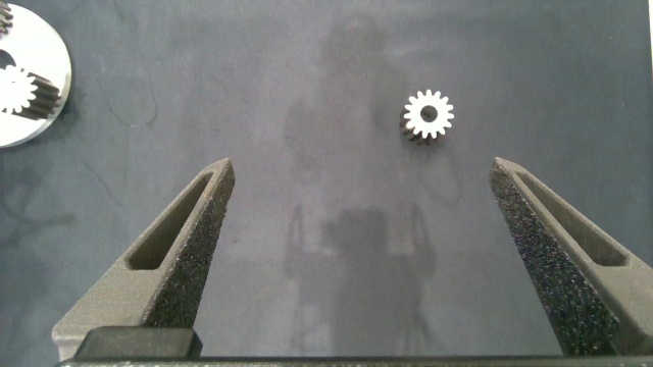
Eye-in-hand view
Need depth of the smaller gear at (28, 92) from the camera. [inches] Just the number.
11.1
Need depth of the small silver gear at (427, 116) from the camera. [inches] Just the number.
11.4
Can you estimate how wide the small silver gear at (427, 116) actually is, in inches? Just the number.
1.7
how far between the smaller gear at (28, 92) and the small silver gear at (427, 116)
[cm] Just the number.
34.3
